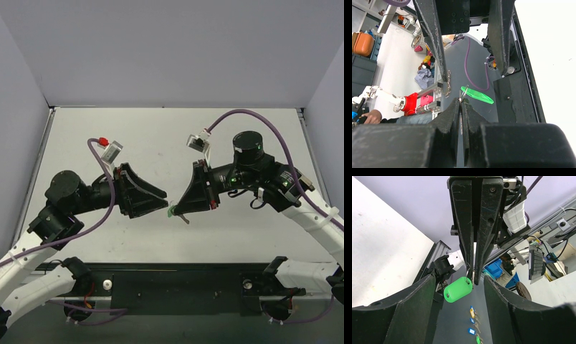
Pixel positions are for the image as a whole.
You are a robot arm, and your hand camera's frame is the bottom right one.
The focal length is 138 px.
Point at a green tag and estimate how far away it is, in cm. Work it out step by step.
Pixel: (457, 289)
Opposite edges: (444, 297), (471, 281)
Span in the image = √((471 − 444)² + (297 − 281)²) = 31 px
True span ≈ 3.9 cm
Depth = focal length × true span ÷ span in the image = 138 × 3.9 ÷ 31 = 17.4 cm
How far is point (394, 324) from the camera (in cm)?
6.5
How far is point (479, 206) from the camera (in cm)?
16.7
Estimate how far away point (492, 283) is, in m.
0.11
